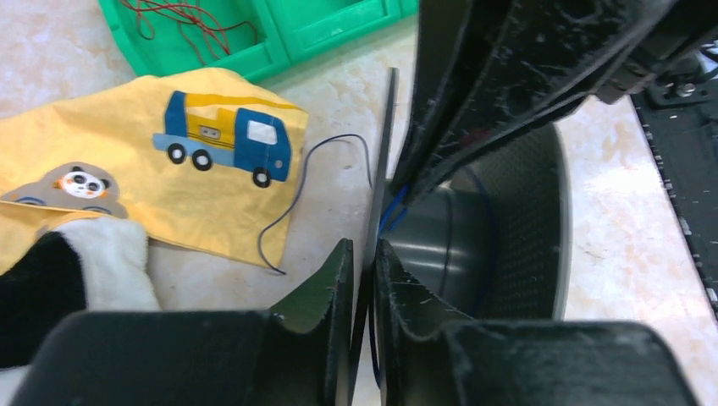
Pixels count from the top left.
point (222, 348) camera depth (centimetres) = 3.2
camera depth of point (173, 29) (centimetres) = 36.9
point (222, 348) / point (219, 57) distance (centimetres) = 39.8
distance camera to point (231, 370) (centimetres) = 3.1
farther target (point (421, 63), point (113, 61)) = point (113, 61)
